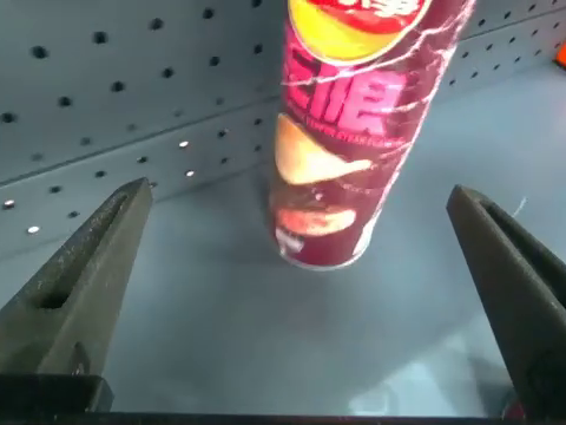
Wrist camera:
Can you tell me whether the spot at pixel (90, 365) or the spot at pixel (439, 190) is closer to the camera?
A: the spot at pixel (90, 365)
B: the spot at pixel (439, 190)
A
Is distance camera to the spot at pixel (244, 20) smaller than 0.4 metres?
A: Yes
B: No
A
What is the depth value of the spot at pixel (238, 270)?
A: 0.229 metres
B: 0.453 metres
A
